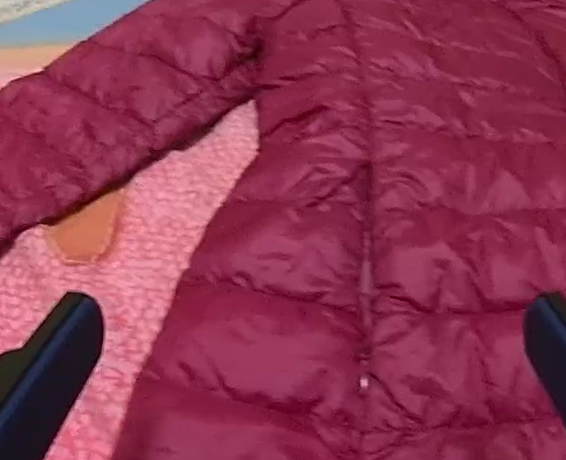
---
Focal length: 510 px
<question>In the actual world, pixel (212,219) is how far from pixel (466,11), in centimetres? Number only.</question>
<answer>28.6</answer>
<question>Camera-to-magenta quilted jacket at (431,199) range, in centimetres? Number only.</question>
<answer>22.8</answer>
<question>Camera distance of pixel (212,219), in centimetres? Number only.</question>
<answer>24.0</answer>
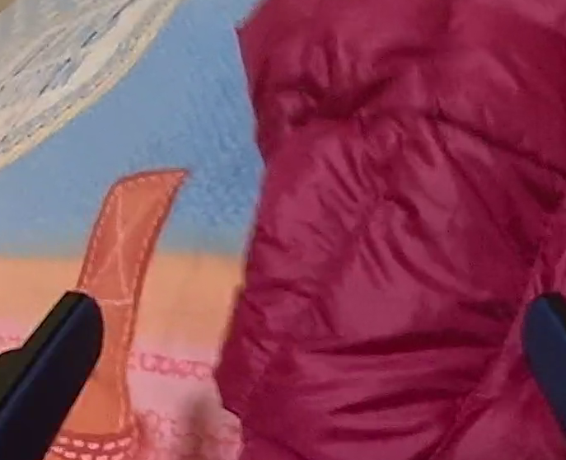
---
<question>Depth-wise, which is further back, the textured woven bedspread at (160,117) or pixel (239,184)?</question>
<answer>textured woven bedspread at (160,117)</answer>
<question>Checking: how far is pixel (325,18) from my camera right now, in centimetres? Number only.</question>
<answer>17.7</answer>
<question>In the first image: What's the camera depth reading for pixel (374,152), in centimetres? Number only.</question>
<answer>24.9</answer>
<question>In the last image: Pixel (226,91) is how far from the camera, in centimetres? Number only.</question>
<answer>28.3</answer>
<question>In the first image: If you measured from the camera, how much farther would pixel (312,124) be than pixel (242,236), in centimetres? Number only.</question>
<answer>4.3</answer>
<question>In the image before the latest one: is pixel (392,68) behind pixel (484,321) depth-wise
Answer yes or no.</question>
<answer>Yes.</answer>
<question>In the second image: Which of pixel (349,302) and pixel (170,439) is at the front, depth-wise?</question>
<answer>pixel (349,302)</answer>
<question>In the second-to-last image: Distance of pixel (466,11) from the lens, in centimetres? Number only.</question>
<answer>37.1</answer>
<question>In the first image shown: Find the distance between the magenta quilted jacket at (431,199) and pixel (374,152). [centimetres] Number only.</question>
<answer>4.0</answer>
